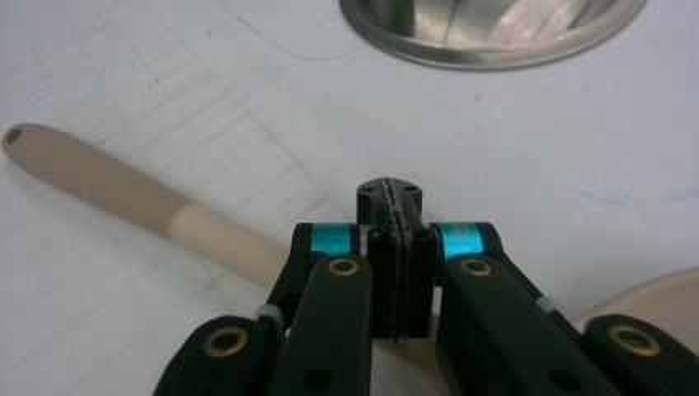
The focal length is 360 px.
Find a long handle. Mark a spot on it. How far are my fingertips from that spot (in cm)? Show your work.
Where the fingertips would meet: pixel (377, 218), depth ≈ 11.2 cm
Long handle: pixel (56, 157), depth ≈ 12.9 cm
Forward = object depth - fingertip depth = 12.9 - 11.2 = 1.7 cm
Right of the fingertips ≈ -11.5 cm
Down from the fingertips ≈ -2.1 cm
Straight-line distance = sqrt(forward^2 + right^2 + down^2) = sqrt(1.7^2 + (-11.5)^2 + (-2.1)^2) = 11.8 cm
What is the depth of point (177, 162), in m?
0.144
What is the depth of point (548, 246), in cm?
10.3
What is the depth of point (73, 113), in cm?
17.3
